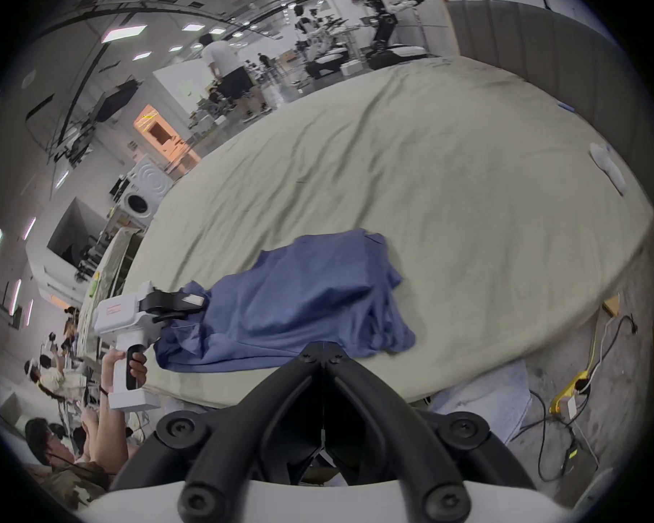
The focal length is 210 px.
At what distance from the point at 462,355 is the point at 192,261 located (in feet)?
1.765

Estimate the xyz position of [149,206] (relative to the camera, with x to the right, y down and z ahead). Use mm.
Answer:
(-2424, -750, 2061)

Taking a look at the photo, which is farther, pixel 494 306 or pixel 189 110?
pixel 189 110

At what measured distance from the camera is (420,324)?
0.191m

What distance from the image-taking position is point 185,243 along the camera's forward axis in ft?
1.630

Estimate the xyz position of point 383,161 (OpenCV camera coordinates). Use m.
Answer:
(0.100, -0.176, 0.329)

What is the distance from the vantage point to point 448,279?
0.201 m

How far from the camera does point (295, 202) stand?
1.189 ft

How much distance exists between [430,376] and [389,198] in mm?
237

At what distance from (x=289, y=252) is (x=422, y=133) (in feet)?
1.146

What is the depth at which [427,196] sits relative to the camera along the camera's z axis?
26.2cm

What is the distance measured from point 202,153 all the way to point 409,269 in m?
4.769

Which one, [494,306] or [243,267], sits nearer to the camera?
[494,306]

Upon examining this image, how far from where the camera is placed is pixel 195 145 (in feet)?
15.186

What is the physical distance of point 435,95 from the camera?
0.391 metres

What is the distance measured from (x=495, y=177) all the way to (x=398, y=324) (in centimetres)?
27.3

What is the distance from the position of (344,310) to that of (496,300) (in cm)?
16.6

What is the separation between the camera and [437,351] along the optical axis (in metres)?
0.172

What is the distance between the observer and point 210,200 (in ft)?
1.830

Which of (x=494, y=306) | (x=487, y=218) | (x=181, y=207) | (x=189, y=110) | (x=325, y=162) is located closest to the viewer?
(x=494, y=306)

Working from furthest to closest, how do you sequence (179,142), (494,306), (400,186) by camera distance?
(179,142) → (400,186) → (494,306)

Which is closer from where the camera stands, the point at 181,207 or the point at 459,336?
the point at 459,336

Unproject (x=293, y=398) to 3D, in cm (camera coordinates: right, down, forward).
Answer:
(-1.2, 5.1, 6.5)
